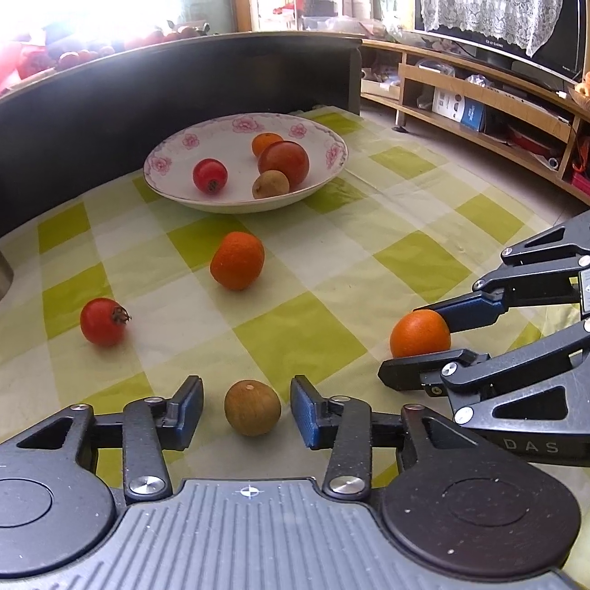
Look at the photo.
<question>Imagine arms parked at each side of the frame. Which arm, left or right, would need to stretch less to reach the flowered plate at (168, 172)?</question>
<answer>left</answer>
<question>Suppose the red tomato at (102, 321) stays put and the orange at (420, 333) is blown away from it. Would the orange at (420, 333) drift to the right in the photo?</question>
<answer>yes</answer>
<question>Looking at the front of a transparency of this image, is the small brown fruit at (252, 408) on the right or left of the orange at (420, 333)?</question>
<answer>left</answer>
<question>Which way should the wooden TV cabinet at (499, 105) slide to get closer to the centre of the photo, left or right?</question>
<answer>left</answer>
